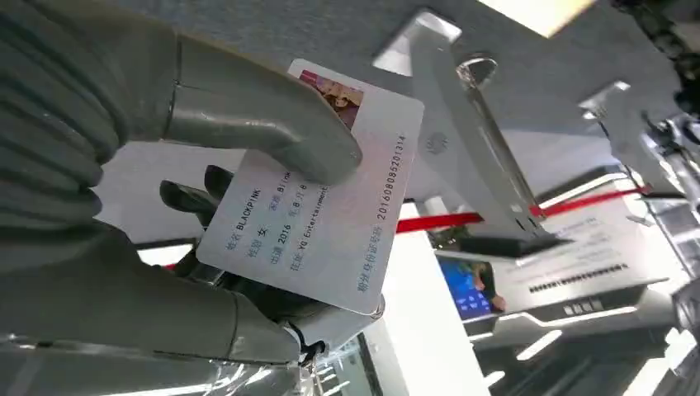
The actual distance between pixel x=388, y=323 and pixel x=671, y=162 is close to 7.5ft.
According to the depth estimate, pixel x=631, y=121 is 8.6ft from the camera.
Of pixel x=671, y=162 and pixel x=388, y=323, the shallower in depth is pixel x=671, y=162.
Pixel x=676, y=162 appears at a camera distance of 5.1ft.
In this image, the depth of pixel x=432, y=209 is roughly 14.4ft.
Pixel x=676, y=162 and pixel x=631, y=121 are 4.3ft apart.
